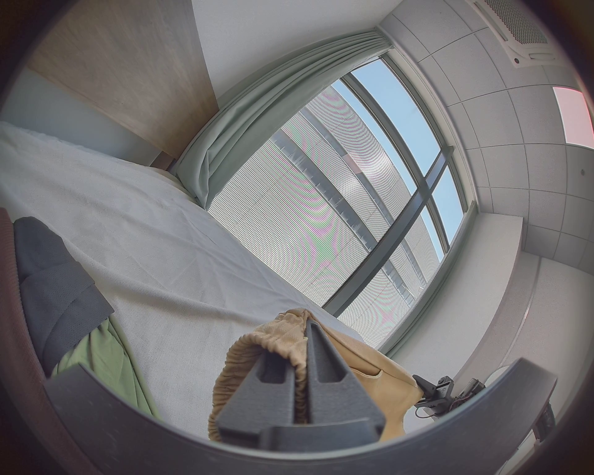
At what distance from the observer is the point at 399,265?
1.42 meters

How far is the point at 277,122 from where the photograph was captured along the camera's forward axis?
0.83m

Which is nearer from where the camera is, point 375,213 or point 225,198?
point 225,198

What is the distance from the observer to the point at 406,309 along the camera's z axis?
5.209 ft

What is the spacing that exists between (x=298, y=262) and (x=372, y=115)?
59.16 inches

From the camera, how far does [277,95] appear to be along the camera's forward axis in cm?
76.1

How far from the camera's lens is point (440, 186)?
4.846ft

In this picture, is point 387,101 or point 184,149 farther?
point 387,101

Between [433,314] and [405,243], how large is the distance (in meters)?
1.01

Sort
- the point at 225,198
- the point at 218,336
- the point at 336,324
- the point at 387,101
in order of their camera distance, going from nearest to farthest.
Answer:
the point at 218,336 → the point at 225,198 → the point at 336,324 → the point at 387,101

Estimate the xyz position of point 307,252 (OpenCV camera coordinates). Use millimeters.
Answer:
(86, 116, 1208)

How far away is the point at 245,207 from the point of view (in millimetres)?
997

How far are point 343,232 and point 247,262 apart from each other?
837mm

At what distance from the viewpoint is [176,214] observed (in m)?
0.47

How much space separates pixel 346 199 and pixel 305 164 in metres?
0.42

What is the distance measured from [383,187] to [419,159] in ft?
2.49

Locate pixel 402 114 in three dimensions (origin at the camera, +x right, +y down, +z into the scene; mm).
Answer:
(1135, -1329, 1253)

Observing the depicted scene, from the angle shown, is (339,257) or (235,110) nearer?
(235,110)

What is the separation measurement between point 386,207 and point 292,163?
96.5cm

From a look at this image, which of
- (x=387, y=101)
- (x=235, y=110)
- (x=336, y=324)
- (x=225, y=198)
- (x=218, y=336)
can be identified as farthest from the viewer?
(x=387, y=101)

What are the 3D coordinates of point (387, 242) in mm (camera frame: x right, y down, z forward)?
(841, 44, 1367)

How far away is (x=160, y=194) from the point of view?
0.46 meters

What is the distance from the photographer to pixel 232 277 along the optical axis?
18.65 inches
